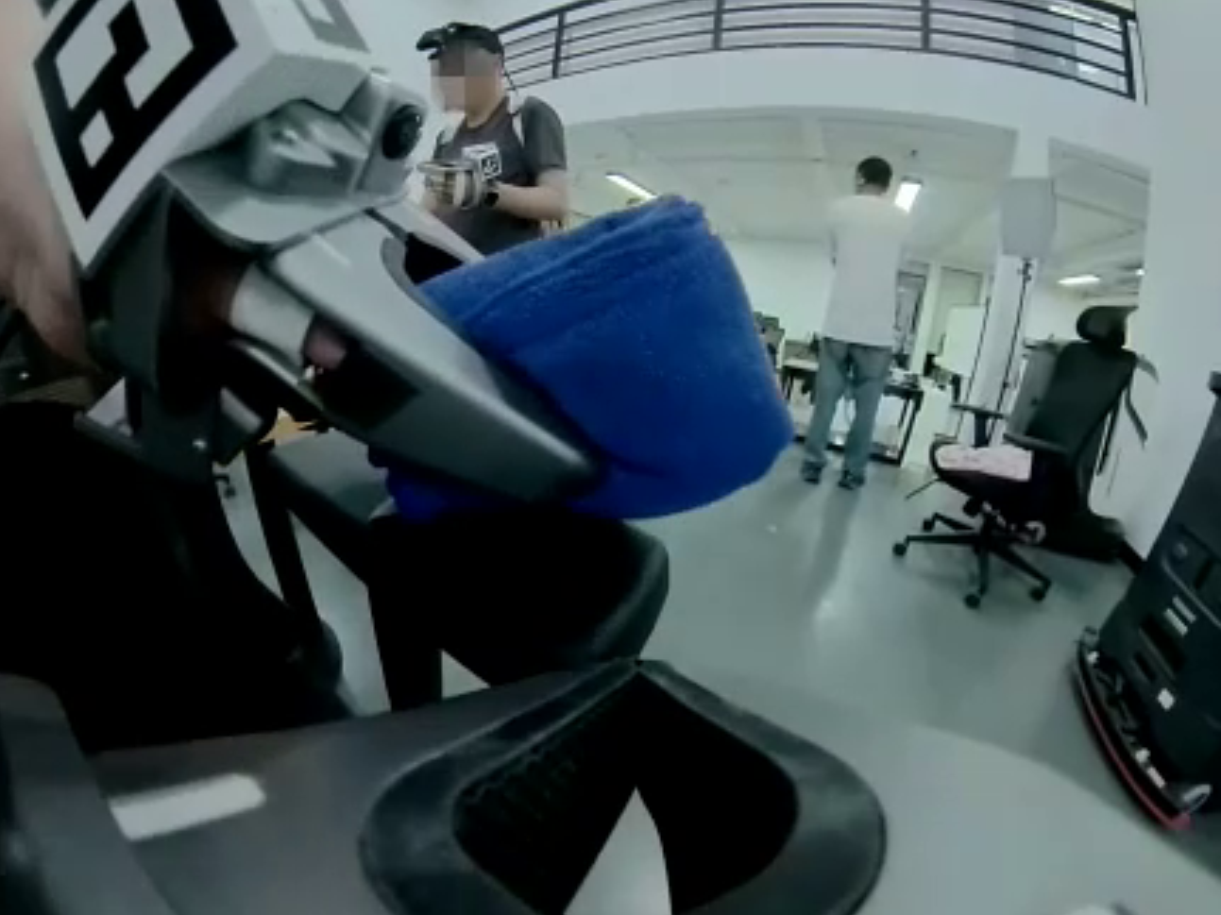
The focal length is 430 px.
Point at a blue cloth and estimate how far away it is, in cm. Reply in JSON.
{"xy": [624, 313], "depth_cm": 11.9}
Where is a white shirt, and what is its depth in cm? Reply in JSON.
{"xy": [871, 233], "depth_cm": 186.0}
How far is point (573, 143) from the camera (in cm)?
363.6
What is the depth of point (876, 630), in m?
1.216
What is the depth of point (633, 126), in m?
3.117
